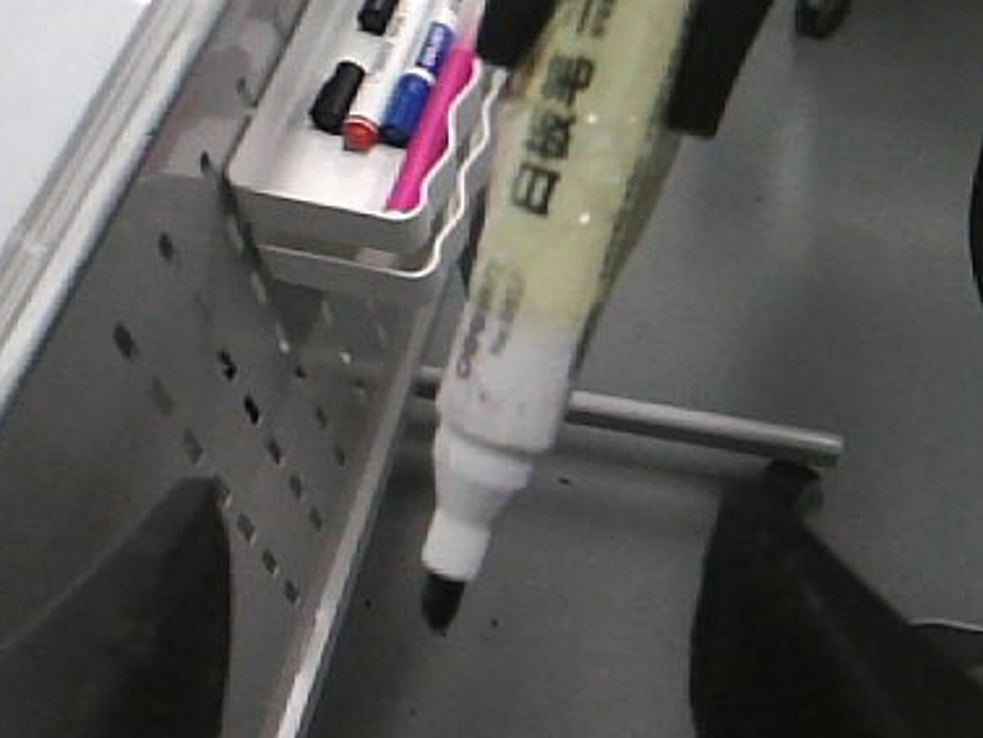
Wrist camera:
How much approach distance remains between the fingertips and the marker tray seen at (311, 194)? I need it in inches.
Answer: Still 16.0 inches.
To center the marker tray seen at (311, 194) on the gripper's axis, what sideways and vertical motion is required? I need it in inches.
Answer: The gripper should go 2.3 inches left and 4.3 inches down.
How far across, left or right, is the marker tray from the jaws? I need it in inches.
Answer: It comes to 2.3 inches left.
